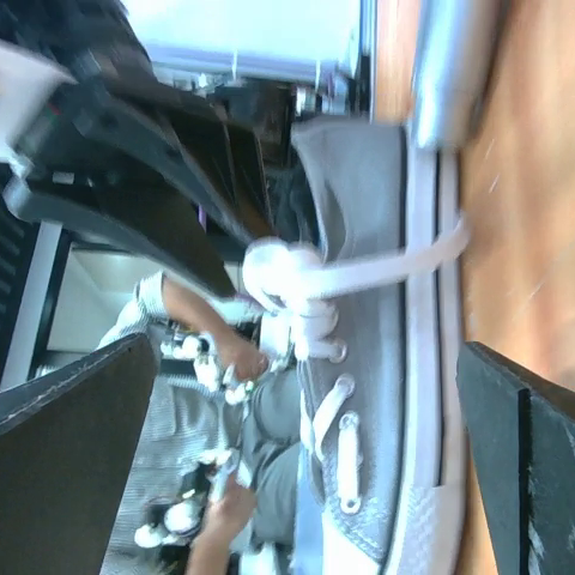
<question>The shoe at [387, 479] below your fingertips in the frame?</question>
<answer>Yes.</answer>
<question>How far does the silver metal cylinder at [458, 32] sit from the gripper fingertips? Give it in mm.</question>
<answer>141 mm.</answer>
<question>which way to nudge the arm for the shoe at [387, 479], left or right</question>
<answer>Right.</answer>
